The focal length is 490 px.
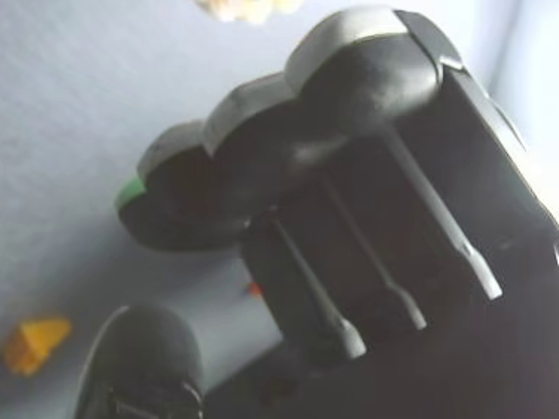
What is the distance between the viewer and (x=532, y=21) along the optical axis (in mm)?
354

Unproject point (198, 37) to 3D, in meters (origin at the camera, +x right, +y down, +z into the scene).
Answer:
(-0.033, -0.073, 0.226)

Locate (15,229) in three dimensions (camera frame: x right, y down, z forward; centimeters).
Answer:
(-12.7, 1.1, 26.3)

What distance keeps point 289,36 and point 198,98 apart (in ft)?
0.178

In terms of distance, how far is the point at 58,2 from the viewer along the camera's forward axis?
183 mm

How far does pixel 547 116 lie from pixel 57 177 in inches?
14.89

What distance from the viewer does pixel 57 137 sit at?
23.0 centimetres

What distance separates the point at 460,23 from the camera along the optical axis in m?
0.332

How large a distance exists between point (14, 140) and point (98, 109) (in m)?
0.035

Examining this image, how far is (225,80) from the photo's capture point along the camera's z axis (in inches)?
10.07

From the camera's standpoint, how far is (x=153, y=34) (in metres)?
0.213

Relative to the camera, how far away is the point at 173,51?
0.225m

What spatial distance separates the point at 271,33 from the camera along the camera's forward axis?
0.246 meters

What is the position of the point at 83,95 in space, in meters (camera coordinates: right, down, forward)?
(-0.078, -0.045, 0.219)

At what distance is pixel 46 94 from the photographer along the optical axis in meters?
0.209

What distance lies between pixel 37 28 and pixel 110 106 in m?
0.048

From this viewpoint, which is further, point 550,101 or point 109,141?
point 550,101

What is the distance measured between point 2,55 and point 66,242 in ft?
0.430

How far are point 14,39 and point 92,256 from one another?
0.531ft
